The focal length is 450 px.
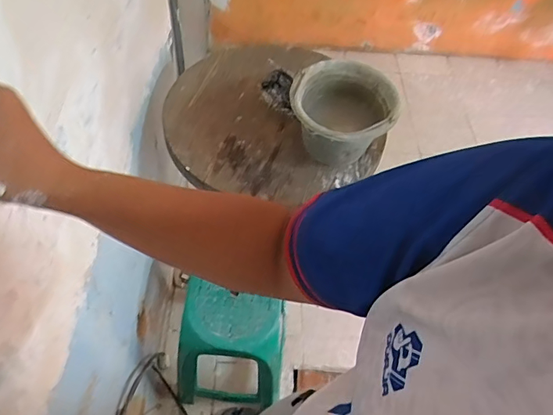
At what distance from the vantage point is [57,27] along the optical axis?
628mm

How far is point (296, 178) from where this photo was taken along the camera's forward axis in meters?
1.089

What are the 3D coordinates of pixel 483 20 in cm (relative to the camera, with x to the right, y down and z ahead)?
(109.7, -98.9, 238.8)

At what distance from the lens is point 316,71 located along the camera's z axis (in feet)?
3.536

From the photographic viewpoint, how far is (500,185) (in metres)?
0.249

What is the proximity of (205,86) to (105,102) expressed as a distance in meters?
0.368

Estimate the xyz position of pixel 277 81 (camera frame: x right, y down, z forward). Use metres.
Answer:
(0.002, -0.344, 1.224)

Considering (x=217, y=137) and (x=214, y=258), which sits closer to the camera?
(x=214, y=258)

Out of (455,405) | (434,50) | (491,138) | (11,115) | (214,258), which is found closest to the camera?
(455,405)

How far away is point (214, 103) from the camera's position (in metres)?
1.185

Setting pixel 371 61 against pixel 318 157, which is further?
pixel 371 61

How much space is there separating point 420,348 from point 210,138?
36.94 inches

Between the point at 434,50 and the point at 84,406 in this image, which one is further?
the point at 434,50

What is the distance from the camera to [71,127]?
0.701 m

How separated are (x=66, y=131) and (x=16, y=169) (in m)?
0.374

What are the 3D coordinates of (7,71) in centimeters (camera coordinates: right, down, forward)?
(-30.2, -15.2, 49.4)

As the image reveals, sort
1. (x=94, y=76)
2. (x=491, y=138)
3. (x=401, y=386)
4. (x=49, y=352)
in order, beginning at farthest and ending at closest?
(x=491, y=138)
(x=94, y=76)
(x=49, y=352)
(x=401, y=386)

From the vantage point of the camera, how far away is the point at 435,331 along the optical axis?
0.253 m

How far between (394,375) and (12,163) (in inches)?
12.17

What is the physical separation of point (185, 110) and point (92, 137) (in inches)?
14.40

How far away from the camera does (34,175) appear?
0.346m

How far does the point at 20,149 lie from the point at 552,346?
0.366 metres

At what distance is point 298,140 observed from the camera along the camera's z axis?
3.595 ft
